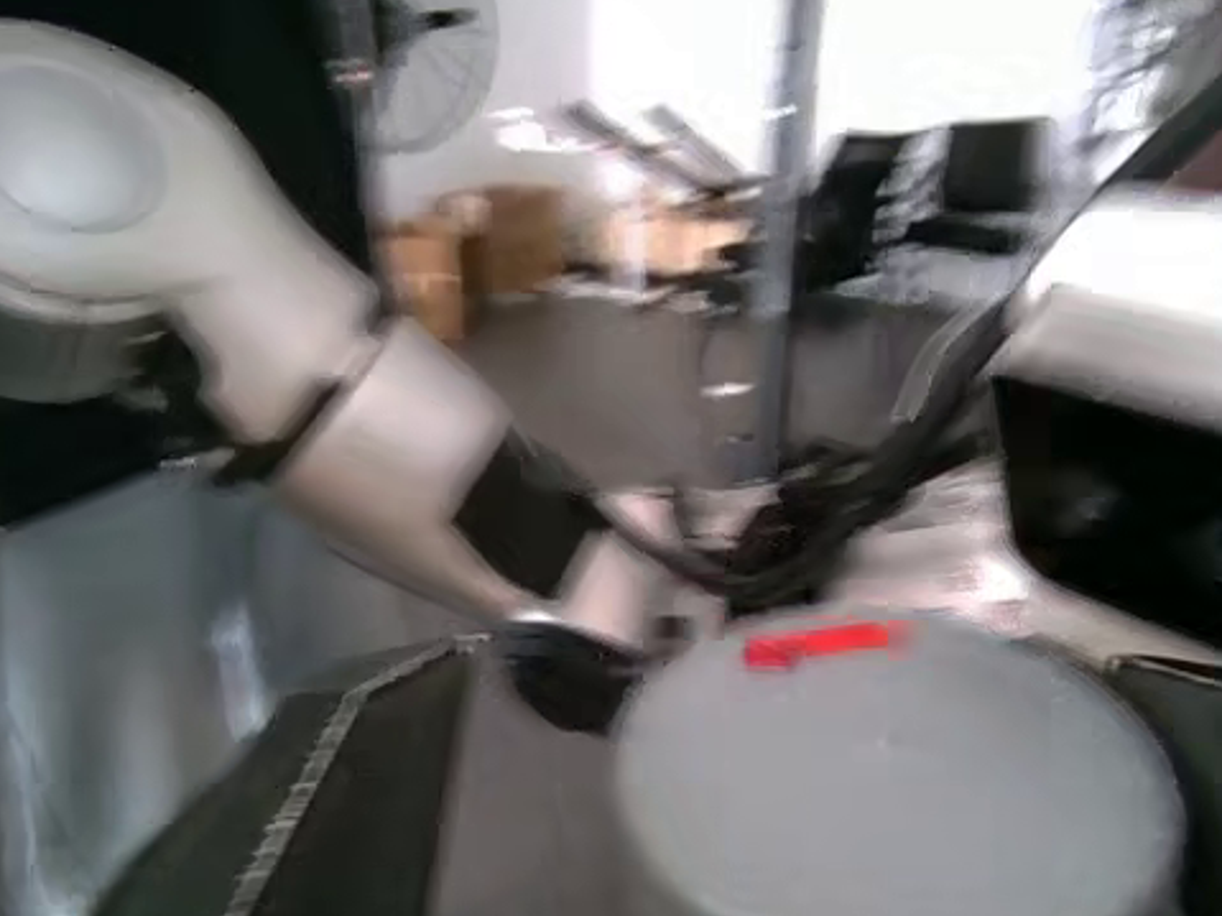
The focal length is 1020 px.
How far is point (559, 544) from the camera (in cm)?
28.6
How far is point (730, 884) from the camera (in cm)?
7.8
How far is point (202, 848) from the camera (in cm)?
6.4
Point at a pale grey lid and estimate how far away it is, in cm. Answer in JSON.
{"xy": [904, 848], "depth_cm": 8.1}
